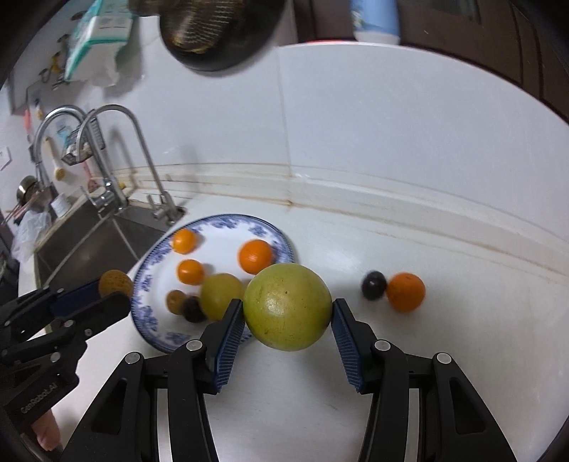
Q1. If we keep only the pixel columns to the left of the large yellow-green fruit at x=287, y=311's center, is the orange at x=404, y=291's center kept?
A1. No

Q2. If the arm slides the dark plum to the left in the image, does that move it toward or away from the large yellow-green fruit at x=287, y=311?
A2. Toward

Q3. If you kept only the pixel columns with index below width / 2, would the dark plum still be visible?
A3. No

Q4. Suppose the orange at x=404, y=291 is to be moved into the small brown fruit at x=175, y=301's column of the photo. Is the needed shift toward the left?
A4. Yes

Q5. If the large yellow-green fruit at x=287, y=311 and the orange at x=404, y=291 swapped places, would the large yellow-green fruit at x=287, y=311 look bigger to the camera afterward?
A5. No

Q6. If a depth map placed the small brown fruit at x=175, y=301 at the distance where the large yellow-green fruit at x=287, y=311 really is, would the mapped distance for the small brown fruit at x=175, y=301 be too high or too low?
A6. Too low

